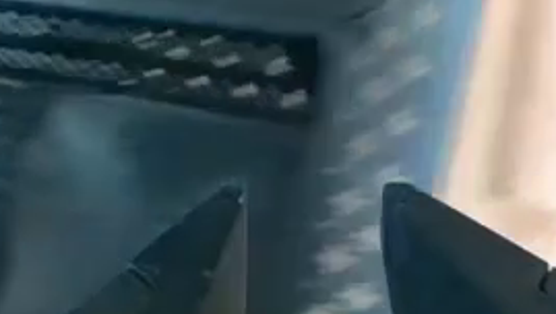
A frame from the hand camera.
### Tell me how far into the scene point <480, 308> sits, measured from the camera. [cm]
~7.3 centimeters

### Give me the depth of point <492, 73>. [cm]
~31.5 centimeters

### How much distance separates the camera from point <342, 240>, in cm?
~18.4 centimeters

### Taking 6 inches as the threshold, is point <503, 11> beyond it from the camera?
yes

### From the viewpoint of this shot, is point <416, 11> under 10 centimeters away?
no

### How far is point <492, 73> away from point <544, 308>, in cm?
~26.4 centimeters

